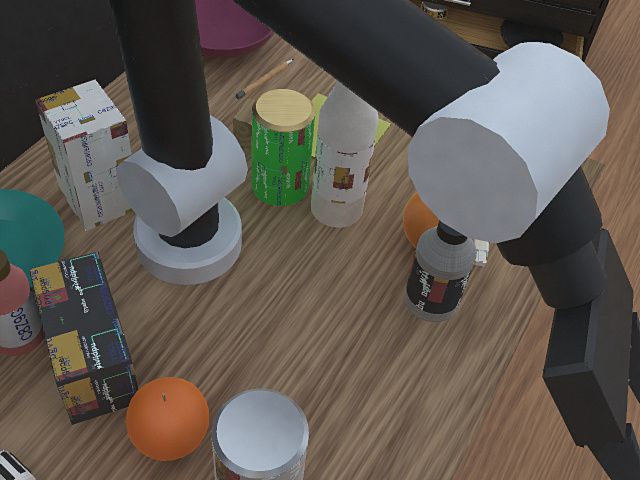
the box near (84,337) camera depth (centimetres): 66.7
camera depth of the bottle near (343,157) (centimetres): 78.6
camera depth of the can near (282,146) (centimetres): 80.6
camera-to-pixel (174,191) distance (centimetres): 70.1
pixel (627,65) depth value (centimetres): 255.9
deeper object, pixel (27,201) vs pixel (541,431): pixel (541,431)
